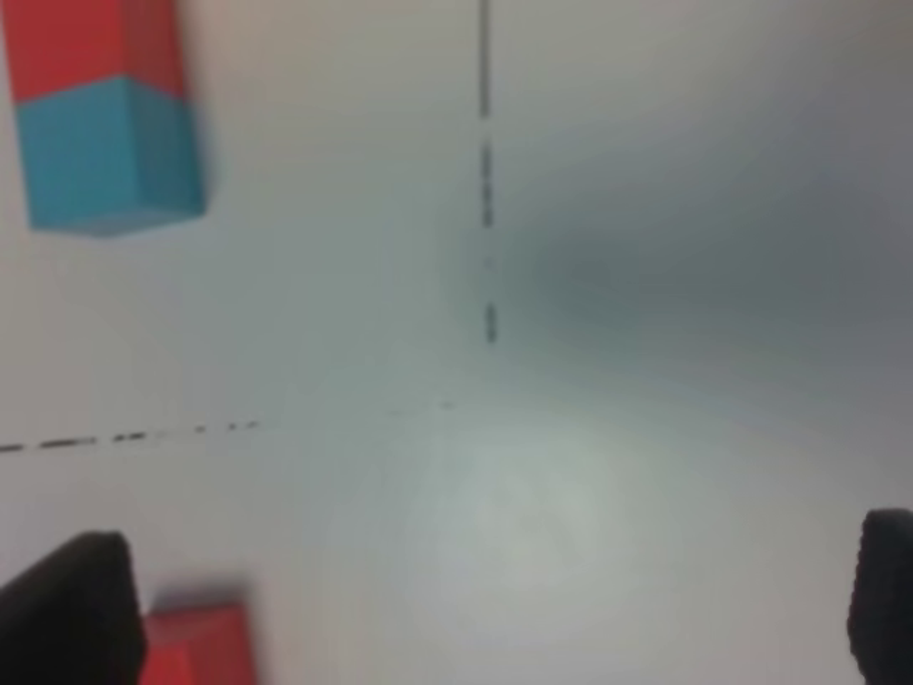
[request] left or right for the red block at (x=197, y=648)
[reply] left
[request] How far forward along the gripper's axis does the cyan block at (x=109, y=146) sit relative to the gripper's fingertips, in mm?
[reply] 196mm
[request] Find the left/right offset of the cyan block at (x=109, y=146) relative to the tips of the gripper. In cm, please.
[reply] left 11.2cm
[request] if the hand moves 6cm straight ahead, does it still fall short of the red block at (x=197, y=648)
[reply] yep
